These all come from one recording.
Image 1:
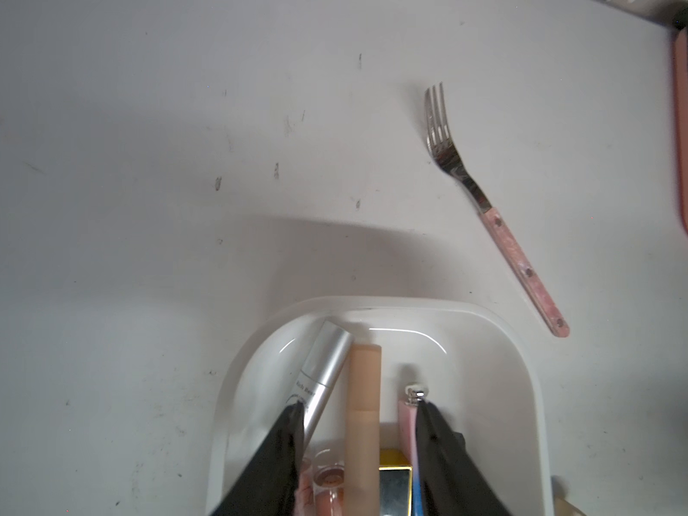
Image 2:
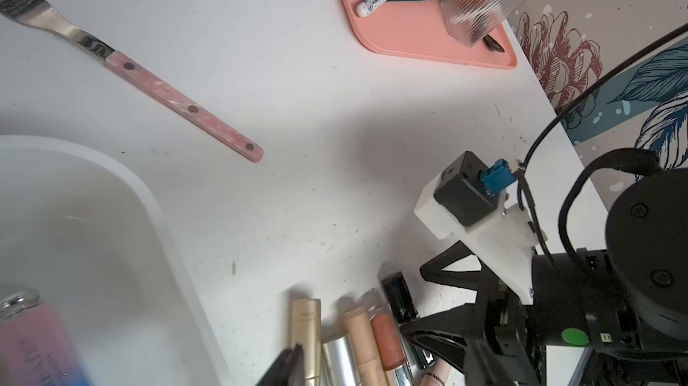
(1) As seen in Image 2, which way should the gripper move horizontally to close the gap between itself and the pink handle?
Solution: left
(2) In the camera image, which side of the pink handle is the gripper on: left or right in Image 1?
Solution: left
